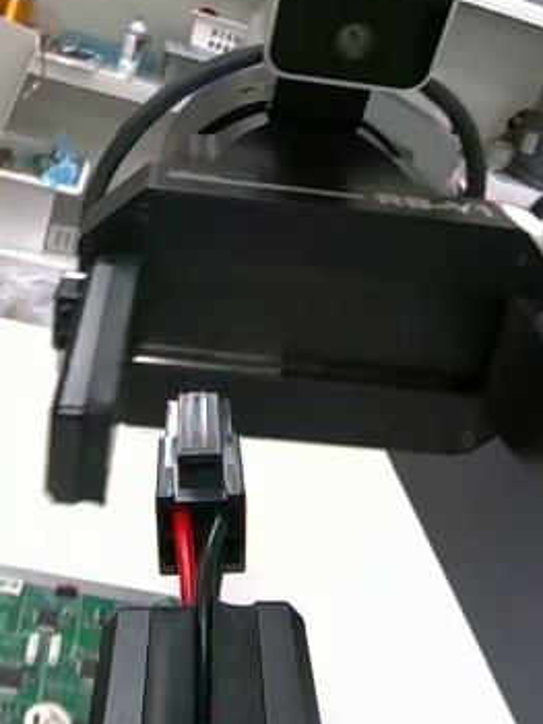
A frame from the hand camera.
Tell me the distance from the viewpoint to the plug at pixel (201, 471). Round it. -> ~13 centimetres
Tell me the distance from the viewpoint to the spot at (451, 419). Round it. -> ~23 centimetres
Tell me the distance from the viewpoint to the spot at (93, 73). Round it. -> ~242 centimetres
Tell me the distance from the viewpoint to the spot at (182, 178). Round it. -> ~20 centimetres
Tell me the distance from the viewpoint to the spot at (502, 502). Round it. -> ~257 centimetres
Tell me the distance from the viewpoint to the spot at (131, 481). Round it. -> ~77 centimetres
